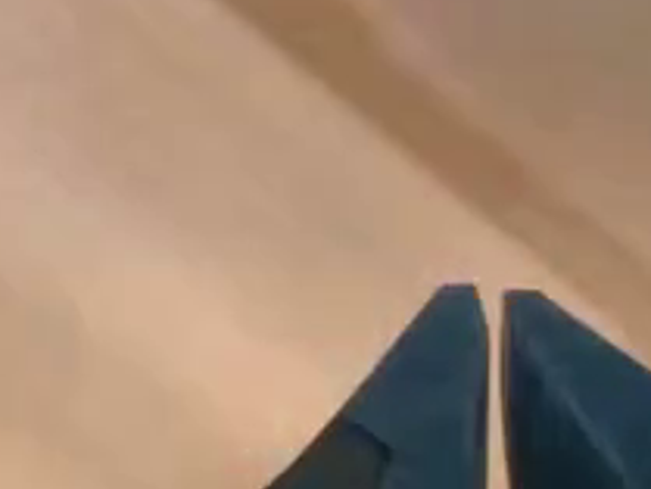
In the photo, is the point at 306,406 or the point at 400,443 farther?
the point at 306,406

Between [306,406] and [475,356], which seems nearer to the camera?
[475,356]

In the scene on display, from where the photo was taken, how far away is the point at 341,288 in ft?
0.52

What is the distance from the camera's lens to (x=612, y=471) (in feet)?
0.22

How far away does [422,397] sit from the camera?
8.0 centimetres

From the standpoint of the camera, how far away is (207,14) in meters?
0.15

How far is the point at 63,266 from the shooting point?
160mm

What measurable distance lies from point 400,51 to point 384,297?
1.51 inches

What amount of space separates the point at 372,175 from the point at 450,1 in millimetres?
28

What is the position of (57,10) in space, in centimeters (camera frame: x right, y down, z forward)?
(-3.8, -3.4, 14.8)

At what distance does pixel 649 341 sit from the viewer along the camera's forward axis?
0.16 m

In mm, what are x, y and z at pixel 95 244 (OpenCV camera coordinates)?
(-35, 0, 159)

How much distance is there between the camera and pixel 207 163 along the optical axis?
15.4 cm

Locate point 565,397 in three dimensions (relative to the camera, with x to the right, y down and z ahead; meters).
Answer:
(0.019, 0.012, 0.079)

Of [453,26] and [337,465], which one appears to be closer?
[337,465]

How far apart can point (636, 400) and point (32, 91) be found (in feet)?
0.35

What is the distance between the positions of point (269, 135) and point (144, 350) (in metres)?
0.04

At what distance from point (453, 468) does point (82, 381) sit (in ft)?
0.35

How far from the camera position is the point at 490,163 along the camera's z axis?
152mm

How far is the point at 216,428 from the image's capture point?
168 millimetres

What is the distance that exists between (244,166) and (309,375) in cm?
3.5
